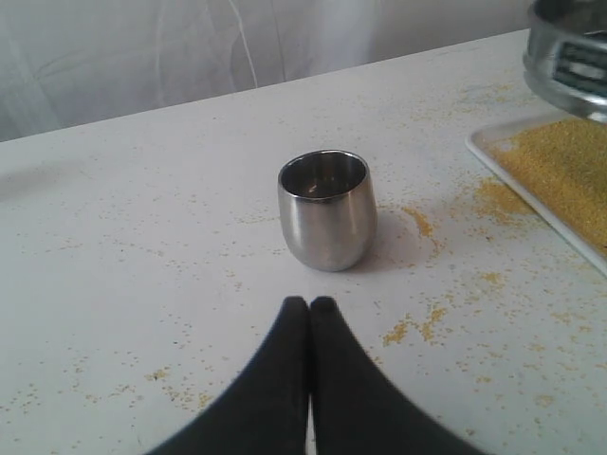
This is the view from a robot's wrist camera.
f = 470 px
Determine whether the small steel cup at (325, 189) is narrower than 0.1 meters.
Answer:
yes
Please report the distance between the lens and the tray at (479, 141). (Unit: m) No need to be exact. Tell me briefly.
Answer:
The depth of the tray at (479, 141) is 0.48 meters.
